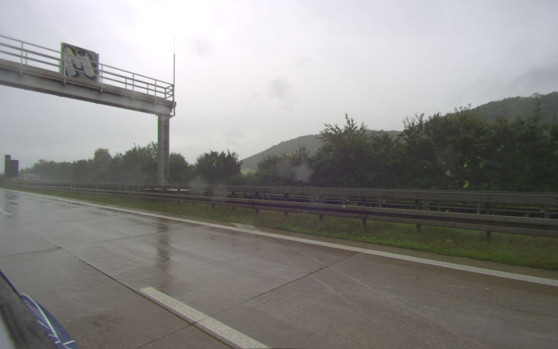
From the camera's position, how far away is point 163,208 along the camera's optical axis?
13.3 m

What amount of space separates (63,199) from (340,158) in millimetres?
27587

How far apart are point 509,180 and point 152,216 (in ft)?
93.1

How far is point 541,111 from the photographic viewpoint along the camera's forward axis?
23955 mm

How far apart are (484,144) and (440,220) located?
2352 cm

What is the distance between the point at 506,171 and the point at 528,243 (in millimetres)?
24457

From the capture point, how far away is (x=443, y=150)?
2828 cm

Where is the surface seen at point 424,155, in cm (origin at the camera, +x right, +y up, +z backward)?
(1485, 174, -2880)

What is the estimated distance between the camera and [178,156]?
61.6 m

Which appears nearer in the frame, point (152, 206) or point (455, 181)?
point (152, 206)

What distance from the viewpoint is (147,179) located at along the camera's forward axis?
219 ft

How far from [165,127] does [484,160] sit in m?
27.0

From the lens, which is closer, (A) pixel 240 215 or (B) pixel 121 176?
(A) pixel 240 215

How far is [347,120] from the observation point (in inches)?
1269

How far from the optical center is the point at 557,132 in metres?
22.3

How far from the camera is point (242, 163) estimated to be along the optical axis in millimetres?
49205

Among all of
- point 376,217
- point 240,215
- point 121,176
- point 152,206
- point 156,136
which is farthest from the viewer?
point 121,176

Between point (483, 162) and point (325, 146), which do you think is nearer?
point (483, 162)

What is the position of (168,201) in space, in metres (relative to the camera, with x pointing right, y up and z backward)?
(-4.93, -1.28, -13.52)

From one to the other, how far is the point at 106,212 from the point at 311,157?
28978 millimetres

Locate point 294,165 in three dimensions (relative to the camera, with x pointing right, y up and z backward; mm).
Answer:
(2692, 1058, -39882)

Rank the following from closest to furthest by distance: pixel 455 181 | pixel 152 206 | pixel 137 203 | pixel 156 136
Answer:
pixel 152 206, pixel 137 203, pixel 156 136, pixel 455 181

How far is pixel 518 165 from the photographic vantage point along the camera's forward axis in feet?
79.4
